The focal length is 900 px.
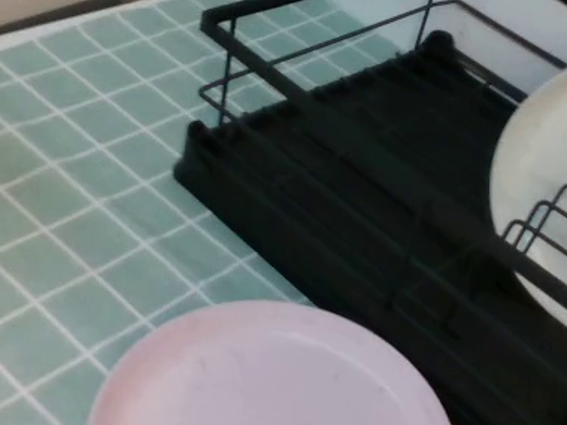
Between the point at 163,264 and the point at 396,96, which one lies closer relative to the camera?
the point at 163,264

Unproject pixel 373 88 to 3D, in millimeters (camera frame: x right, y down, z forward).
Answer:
(75, -103, 741)

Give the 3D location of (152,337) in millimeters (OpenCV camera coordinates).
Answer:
(-71, 68, 497)

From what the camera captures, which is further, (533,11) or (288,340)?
(533,11)

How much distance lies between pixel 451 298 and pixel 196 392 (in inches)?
6.66

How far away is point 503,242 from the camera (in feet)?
1.52

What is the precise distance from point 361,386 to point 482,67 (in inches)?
15.22

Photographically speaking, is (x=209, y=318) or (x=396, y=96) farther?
(x=396, y=96)

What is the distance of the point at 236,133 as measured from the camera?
2.083 feet

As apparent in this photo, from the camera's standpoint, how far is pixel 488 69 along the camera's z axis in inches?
31.79

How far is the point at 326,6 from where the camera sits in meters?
0.86

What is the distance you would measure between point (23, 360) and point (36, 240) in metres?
0.09

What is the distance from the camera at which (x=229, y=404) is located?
19.21 inches

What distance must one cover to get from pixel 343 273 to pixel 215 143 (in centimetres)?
13.5

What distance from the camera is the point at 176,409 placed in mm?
480

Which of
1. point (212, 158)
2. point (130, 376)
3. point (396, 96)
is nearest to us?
point (130, 376)

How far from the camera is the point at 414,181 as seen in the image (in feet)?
1.60

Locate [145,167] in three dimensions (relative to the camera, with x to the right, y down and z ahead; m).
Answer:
(-0.094, -0.031, 0.623)

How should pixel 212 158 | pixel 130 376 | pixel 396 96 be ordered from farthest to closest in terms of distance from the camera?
1. pixel 396 96
2. pixel 212 158
3. pixel 130 376

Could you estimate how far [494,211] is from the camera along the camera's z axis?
1.860ft

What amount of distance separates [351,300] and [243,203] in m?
0.10

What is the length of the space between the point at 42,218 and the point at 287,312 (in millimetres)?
166

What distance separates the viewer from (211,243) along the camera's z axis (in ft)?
1.90
